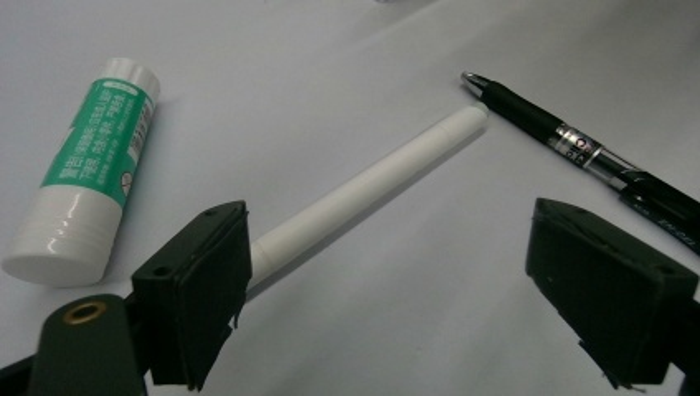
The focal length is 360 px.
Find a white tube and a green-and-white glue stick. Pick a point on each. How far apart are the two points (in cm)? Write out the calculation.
White tube: pixel (372, 177), depth ≈ 14.1 cm
Green-and-white glue stick: pixel (88, 169), depth ≈ 12.4 cm
Difference in the image plane ≈ 10.0 cm
Depth difference = 14.1 − 12.4 = 1.7 cm
Distance = √(difference in the image plane² + depth difference²) = √(10.0² + 1.7²) = 10.1 cm
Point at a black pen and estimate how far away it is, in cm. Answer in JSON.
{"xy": [595, 155], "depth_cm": 15.1}
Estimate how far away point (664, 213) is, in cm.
13.8
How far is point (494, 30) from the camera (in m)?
0.219
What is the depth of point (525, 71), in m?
0.196
